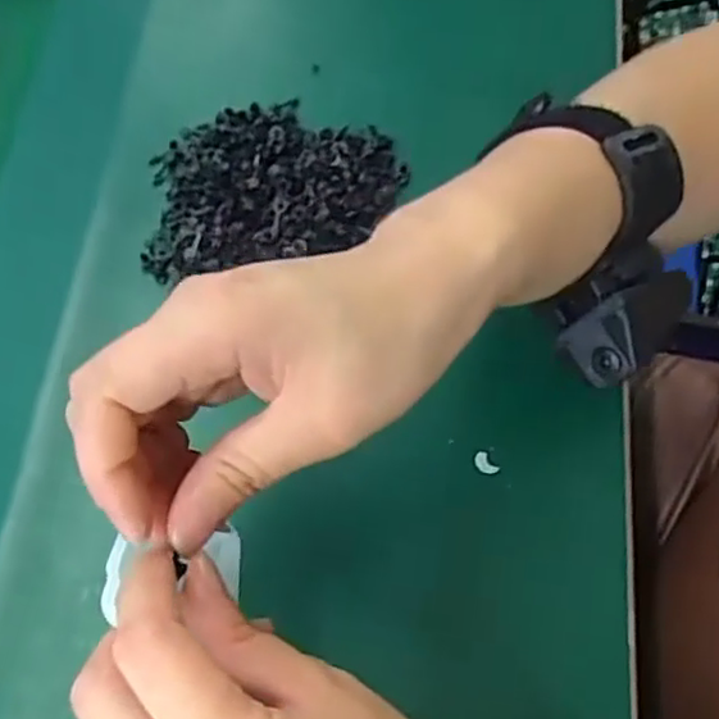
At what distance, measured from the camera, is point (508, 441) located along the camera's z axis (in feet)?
1.093

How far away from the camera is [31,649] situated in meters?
0.287

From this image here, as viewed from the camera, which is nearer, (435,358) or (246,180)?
(435,358)

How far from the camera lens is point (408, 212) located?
0.265 metres

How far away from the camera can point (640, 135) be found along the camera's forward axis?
0.295 m

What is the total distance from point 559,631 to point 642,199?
0.531 ft

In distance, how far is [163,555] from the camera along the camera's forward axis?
215 millimetres

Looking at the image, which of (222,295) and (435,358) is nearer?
(222,295)

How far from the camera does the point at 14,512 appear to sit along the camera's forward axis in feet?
0.983

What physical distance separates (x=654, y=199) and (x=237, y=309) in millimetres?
169

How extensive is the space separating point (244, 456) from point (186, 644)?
0.059 metres

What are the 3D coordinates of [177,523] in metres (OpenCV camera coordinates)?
(-0.052, 0.047, 0.222)

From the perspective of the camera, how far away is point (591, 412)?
0.330m

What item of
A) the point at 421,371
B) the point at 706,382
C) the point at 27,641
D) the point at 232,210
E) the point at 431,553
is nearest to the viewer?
the point at 421,371

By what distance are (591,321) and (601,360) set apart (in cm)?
1.5

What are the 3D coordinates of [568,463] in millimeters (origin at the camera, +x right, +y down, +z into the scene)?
(83, 43, 327)

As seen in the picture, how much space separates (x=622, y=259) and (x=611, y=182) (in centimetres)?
3.3

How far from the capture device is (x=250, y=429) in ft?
0.738

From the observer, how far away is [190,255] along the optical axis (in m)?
0.361

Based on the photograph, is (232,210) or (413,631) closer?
(413,631)

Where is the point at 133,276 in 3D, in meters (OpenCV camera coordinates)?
(-0.103, -0.037, 0.362)

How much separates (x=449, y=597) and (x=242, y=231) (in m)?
0.185

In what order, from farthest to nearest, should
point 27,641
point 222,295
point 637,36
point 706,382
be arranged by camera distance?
point 637,36 → point 706,382 → point 27,641 → point 222,295
